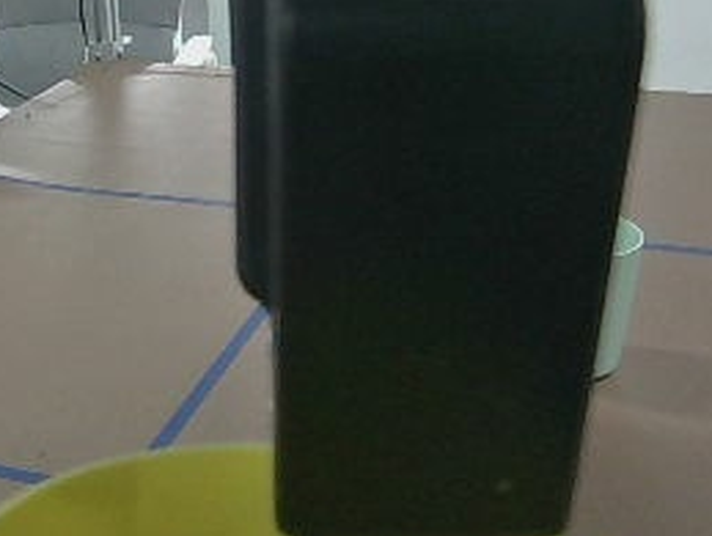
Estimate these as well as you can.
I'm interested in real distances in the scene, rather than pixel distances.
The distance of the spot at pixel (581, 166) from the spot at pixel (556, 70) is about 8 mm.
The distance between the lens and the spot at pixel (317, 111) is 104 mm.
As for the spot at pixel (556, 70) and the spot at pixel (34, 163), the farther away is the spot at pixel (34, 163).
